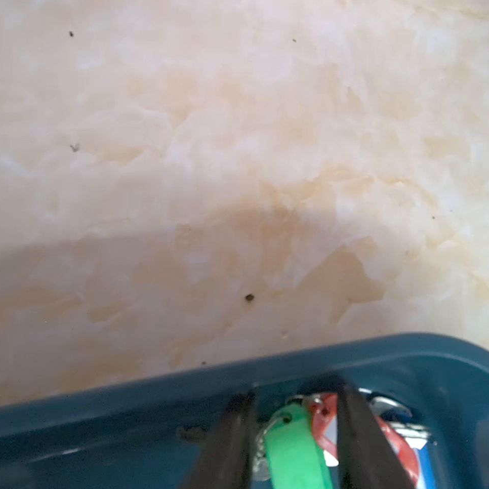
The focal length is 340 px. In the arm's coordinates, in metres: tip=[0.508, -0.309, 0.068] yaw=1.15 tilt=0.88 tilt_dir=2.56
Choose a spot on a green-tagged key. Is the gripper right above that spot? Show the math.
Green-tagged key: at (307, 475)
Going straight down, the gripper lands at: (271, 395)
Gap right in the image ~ 0.012 m
Gap up in the image ~ -0.024 m
Image right, in the arm's axes = (cos(yaw), sin(yaw)) = (cos(1.15), sin(1.15)) = (0.408, 0.913)
Image up, in the arm's axes = (-sin(yaw), cos(yaw)) = (-0.913, 0.408)
Move = gap right * image right + gap up * image up = 0.012 * (0.408, 0.913) + (-0.024) * (-0.913, 0.408) = (0.027, 0.001) m
Goal = tip + move = (0.508, -0.309) + (0.027, 0.001) = (0.535, -0.308) m
Length of the move = sqrt(0.027**2 + 0.001**2) = 0.027 m
Lined up (within 0.02 m)? 0.027 >= 0.02, so no
